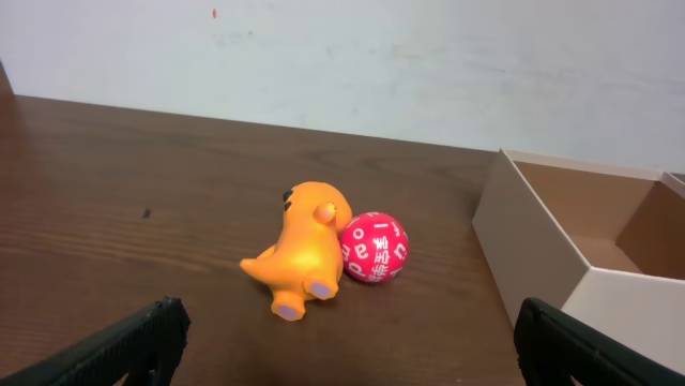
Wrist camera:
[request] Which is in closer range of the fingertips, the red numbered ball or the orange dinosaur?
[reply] orange dinosaur
